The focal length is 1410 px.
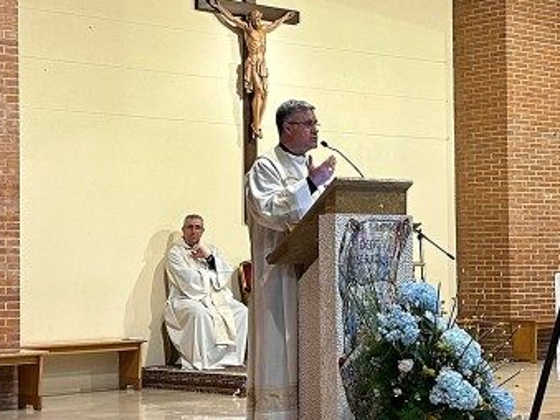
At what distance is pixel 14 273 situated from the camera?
9.84m

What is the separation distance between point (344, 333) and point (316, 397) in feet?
1.23

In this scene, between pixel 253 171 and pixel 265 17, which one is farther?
pixel 265 17

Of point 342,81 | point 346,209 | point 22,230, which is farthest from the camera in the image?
point 342,81

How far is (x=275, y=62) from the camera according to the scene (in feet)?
39.8

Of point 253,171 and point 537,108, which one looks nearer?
point 253,171

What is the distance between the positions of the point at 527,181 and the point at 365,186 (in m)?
7.68

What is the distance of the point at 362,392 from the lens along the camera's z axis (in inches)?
224

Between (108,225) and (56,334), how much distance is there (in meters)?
0.95

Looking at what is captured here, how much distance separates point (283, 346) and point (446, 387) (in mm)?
939

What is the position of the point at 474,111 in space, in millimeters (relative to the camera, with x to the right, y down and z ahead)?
(1856, -938, 13343)

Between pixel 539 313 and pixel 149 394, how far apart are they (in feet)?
14.1

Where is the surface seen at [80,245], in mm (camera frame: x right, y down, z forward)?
(-1520, 271, 10904)

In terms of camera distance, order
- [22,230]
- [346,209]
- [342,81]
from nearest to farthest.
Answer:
1. [346,209]
2. [22,230]
3. [342,81]

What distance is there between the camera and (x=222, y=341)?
1109 cm

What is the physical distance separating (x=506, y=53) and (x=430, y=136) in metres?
1.06

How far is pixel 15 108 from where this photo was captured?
389 inches

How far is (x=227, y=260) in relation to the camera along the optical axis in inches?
463

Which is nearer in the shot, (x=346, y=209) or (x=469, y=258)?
(x=346, y=209)

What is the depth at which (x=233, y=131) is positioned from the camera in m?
12.0

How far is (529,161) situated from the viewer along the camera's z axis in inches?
521

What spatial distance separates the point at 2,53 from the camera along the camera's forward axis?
32.2 feet

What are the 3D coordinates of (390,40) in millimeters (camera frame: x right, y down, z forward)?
(1023, -1567, 13007)
